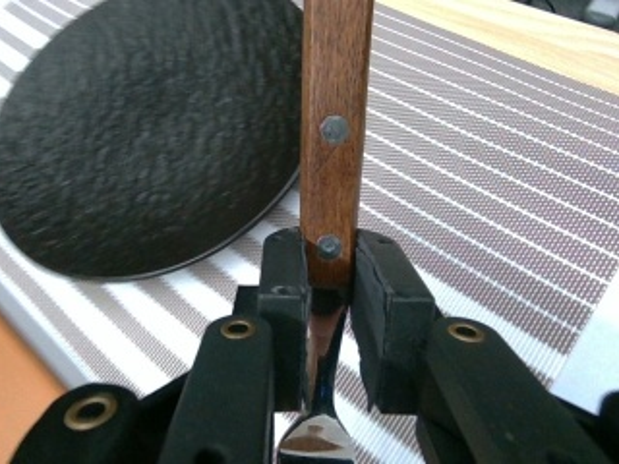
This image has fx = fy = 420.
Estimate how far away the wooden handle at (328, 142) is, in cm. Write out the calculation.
Actual size ~ 1.2 cm
Endpoints: (301, 142), (363, 144)
Size in pixels = sqrt((363 - 301)**2 + (144 - 142)**2) = 62 px
Distance = focal length * actual size / size in pixels = 420 * 1.2 / 62 = 8.1 cm
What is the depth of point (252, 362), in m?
0.061
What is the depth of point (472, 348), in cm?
6.3
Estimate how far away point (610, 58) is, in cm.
23.9
